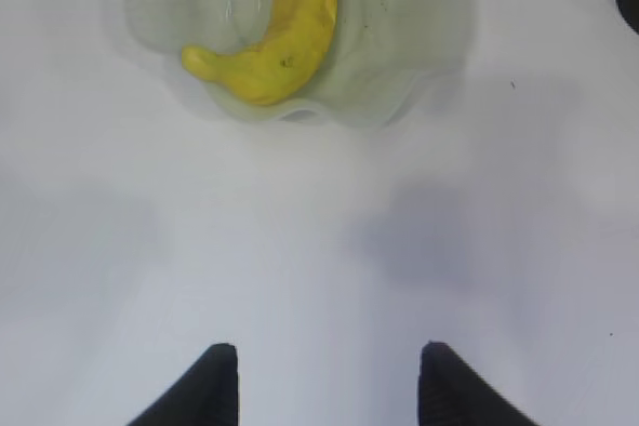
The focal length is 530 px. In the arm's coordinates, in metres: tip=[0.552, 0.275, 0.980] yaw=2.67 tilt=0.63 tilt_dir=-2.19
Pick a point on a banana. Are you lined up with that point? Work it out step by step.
Banana: at (271, 49)
Where the gripper would land if it went straight down: (288, 379)
Error right in the picture ≈ -0.017 m
Error up in the picture ≈ 0.182 m
Picture right, in the arm's axes = (cos(yaw), sin(yaw)) = (cos(2.67), sin(2.67)) = (-0.891, 0.454)
Picture up, in the arm's axes = (-sin(yaw), cos(yaw)) = (-0.454, -0.891)
Move = error right × picture right + error up × picture up = -0.017 × (-0.891, 0.454) + 0.182 × (-0.454, -0.891) = (-0.067, -0.170) m
New position = tip + move = (0.552, 0.275) + (-0.067, -0.170) = (0.485, 0.105) m
Length of the move = √((-0.067)² + (-0.170)²) = 0.183 m
Lined up (within 0.02 m)? 0.183 ≥ 0.02, so no
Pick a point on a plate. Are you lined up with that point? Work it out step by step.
Plate: at (407, 65)
Where the gripper would land if it went straight down: (288, 379)
Error right in the picture ≈ 0.075 m
Error up in the picture ≈ 0.209 m
Picture right, in the arm's axes = (cos(yaw), sin(yaw)) = (cos(2.67), sin(2.67)) = (-0.891, 0.454)
Picture up, in the arm's axes = (-sin(yaw), cos(yaw)) = (-0.454, -0.891)
Move = error right × picture right + error up × picture up = 0.075 × (-0.891, 0.454) + 0.209 × (-0.454, -0.891) = (-0.162, -0.152) m
New position = tip + move = (0.552, 0.275) + (-0.162, -0.152) = (0.390, 0.123) m
Length of the move = √((-0.162)² + (-0.152)²) = 0.222 m
Lined up (within 0.02 m)? 0.222 ≥ 0.02, so no
